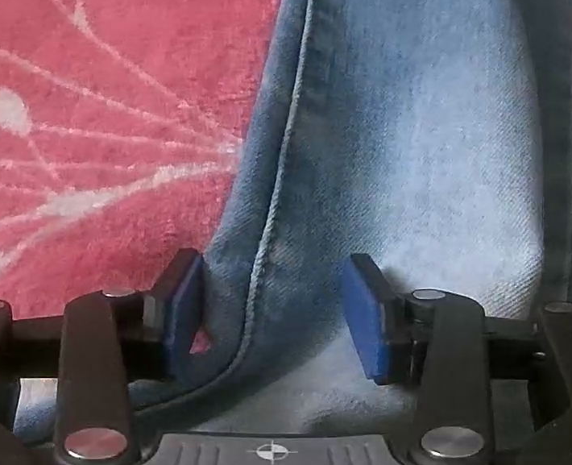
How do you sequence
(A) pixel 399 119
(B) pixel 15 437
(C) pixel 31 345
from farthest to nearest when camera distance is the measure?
(A) pixel 399 119
(C) pixel 31 345
(B) pixel 15 437

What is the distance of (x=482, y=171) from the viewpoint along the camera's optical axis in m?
0.150

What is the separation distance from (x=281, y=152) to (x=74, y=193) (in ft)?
0.189

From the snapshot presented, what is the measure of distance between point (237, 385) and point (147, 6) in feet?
0.396

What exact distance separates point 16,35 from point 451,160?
0.444 feet

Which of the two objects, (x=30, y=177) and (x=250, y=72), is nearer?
(x=30, y=177)

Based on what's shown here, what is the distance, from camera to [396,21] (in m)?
0.169

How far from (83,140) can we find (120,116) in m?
0.013

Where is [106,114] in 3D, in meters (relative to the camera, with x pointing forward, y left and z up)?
(0.167, 0.052, 0.033)

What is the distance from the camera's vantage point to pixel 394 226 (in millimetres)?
152

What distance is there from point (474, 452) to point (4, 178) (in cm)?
14.0

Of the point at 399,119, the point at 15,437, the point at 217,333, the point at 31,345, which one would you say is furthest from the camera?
the point at 399,119

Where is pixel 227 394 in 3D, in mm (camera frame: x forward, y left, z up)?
(138, 13, -38)

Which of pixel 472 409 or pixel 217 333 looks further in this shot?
pixel 217 333

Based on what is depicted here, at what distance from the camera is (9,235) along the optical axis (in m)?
0.150

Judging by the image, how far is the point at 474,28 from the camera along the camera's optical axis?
6.44 inches

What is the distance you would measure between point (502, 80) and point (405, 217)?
0.048 metres

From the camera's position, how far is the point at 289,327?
0.466 ft

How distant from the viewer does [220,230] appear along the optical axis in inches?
5.75

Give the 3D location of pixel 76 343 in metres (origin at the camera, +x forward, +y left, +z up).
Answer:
(0.085, 0.031, -0.017)

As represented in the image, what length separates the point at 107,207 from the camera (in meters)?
0.159

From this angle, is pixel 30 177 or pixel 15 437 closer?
pixel 15 437

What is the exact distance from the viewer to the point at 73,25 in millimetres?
173
